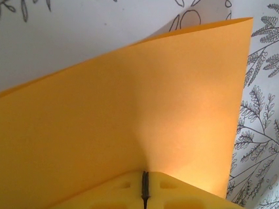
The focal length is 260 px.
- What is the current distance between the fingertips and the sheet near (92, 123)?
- ~3.7 cm
